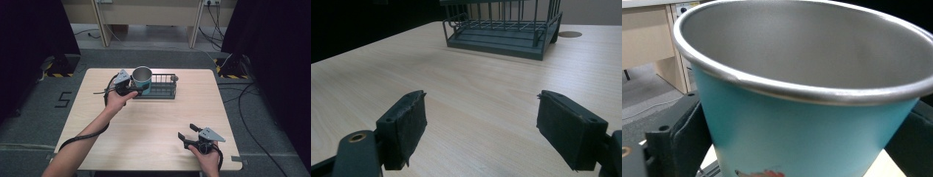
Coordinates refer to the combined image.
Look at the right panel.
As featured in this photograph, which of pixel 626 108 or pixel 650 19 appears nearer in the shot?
pixel 650 19

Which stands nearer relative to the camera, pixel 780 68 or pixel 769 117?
pixel 769 117

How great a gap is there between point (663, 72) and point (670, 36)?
19.42 inches

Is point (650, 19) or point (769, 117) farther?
point (650, 19)

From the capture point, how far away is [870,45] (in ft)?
0.314

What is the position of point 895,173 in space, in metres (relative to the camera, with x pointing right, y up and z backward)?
(0.169, -0.122, -0.306)

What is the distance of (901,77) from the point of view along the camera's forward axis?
81 millimetres

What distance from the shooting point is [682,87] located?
1698 millimetres

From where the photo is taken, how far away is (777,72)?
123 mm

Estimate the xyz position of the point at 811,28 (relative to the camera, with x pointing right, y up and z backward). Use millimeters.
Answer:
(18, 32, -114)

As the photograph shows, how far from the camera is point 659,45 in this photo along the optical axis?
4.690 feet

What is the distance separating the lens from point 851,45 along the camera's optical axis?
0.342ft

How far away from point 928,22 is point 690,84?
5.271 feet

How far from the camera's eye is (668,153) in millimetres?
66

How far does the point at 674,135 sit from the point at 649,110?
1.689 m

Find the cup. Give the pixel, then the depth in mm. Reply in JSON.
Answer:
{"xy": [804, 133], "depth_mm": 50}

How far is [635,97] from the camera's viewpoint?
64.57 inches

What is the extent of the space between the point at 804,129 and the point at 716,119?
27mm
